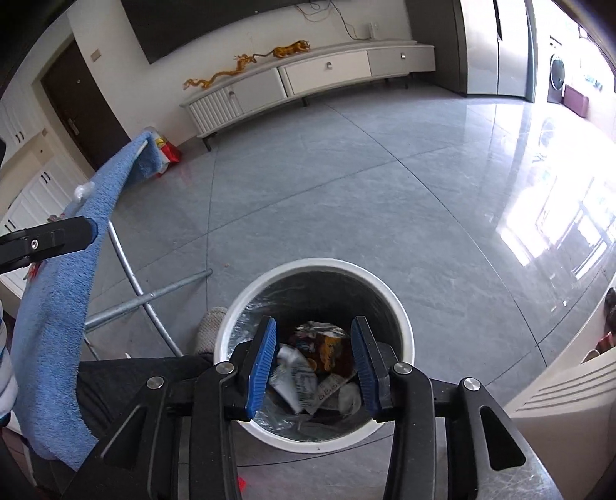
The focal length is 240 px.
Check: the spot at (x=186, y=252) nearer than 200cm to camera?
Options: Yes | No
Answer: Yes
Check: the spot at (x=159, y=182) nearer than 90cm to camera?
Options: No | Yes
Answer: No
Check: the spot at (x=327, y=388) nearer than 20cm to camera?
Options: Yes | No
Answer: No
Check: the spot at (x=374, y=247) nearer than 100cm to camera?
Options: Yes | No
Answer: Yes
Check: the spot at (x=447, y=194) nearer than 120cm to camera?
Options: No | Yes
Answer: Yes
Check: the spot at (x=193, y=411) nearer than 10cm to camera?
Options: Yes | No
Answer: Yes
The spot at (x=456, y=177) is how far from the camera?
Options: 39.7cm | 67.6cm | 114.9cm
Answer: 67.6cm
